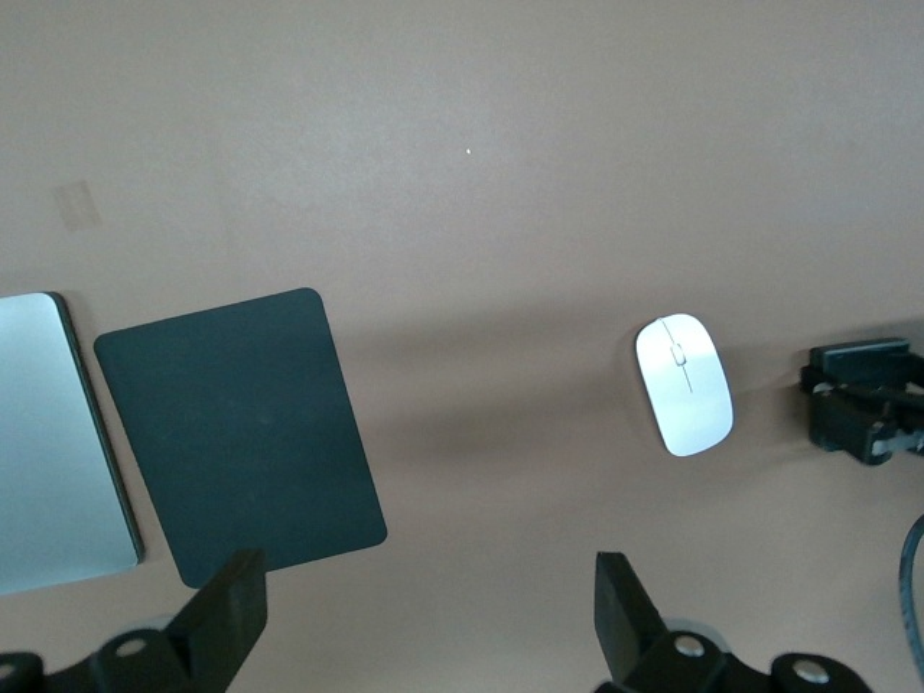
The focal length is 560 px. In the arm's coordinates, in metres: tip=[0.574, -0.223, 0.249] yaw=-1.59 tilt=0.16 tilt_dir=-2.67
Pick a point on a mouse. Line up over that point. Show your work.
Mouse: at (674, 350)
Spot straight below the gripper: (425, 357)
Error right in the picture ≈ 0.184 m
Error up in the picture ≈ 0.003 m
Picture right, in the arm's axes = (cos(yaw), sin(yaw)) = (cos(-1.59), sin(-1.59)) = (-0.019, -1.000)
Picture up, in the arm's axes = (-sin(yaw), cos(yaw)) = (1.000, -0.019)
Move = error right × picture right + error up × picture up = 0.184 × (-0.019, -1.000) + 0.003 × (1.000, -0.019) = (0.000, -0.184) m
New position = tip + move = (0.574, -0.223) + (0.000, -0.184) = (0.574, -0.407) m
Distance to move = √(0.000² + (-0.184)²) = 0.184 m
Lined up before moving (within 0.02 m)? 0.184 ≥ 0.02, so no
